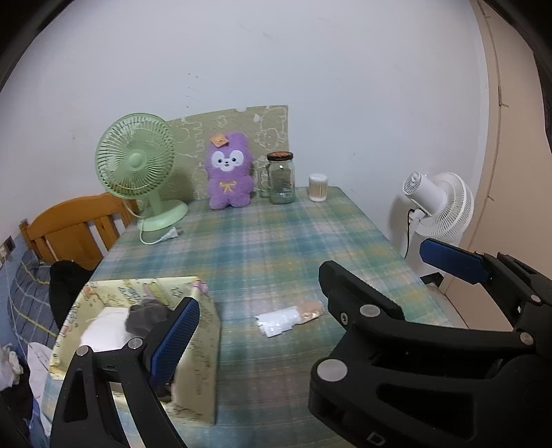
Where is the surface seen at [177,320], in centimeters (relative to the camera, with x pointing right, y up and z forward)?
(-4.7, -3.7, 8.7)

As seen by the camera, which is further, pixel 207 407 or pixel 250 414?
pixel 250 414

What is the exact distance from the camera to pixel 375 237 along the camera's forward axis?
0.445 metres

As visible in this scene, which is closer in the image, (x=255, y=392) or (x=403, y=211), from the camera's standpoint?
(x=255, y=392)

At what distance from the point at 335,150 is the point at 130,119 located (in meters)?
0.614

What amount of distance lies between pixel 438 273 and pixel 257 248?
1.372 metres

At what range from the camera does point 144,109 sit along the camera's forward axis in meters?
0.472

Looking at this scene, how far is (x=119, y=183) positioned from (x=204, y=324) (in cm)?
42.2

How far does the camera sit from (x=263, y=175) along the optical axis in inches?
26.26

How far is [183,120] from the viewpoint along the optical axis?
526 millimetres

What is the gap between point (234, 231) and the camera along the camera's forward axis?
49.7cm

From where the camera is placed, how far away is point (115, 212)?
61.1 cm

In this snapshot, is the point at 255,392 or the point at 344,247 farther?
the point at 344,247

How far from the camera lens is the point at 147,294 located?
229 mm

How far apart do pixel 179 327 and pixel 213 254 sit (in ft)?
1.147

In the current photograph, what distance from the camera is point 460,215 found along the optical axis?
492 mm

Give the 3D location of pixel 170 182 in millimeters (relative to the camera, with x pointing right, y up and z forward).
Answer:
(-361, 199, 628)

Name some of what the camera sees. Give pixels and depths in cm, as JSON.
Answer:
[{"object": "yellow patterned box", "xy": [200, 348], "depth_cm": 18.1}]
